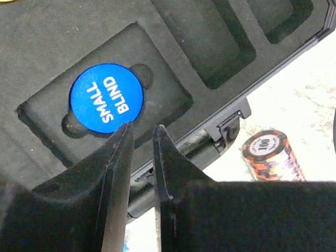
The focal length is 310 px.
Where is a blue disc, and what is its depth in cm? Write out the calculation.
Pixel: (106, 98)
Endpoints: (74, 115), (138, 79)
Apparent size = sqrt((138 - 74)^2 + (115 - 79)^2) = 73 px
Real size ≈ 4.9 cm
Depth = focal length * real size / apparent size = 310 * 4.9 / 73 = 20.8 cm
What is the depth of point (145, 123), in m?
0.212
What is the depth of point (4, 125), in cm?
18.1
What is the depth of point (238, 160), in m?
0.286
